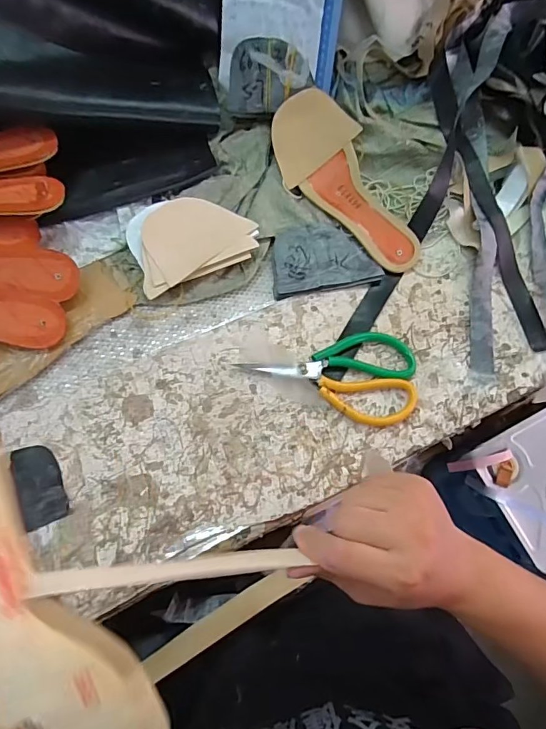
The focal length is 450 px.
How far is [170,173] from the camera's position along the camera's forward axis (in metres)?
0.573

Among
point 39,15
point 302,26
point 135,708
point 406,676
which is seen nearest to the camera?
point 135,708

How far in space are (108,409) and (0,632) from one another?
253 millimetres

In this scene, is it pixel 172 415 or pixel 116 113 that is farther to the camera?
pixel 116 113

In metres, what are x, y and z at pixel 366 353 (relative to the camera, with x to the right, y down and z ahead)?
(0.104, -0.012, 0.502)

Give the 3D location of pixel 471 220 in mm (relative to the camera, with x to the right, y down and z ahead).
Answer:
(245, -176, 556)

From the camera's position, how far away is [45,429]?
1.528 feet

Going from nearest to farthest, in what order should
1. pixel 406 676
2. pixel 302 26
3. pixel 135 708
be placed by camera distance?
pixel 135 708
pixel 406 676
pixel 302 26

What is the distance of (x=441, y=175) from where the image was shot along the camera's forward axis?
0.545 meters

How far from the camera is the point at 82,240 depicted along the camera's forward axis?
54.0 cm

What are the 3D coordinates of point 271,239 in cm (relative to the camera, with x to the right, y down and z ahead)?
(-0.1, -14.9, 55.0)

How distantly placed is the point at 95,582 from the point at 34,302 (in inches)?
12.76

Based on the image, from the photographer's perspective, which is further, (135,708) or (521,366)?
(521,366)

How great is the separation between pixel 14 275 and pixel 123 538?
292 mm

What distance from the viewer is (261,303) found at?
1.730 feet

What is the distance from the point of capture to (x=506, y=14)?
631 millimetres

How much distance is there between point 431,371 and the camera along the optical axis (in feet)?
1.618

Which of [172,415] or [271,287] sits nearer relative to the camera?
[172,415]

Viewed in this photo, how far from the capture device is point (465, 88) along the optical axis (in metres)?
0.591

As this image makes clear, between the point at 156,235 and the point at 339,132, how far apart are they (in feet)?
0.875

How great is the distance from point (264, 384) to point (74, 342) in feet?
0.691

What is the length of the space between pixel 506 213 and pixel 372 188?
6.73 inches

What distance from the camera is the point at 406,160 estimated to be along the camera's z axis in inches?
23.49
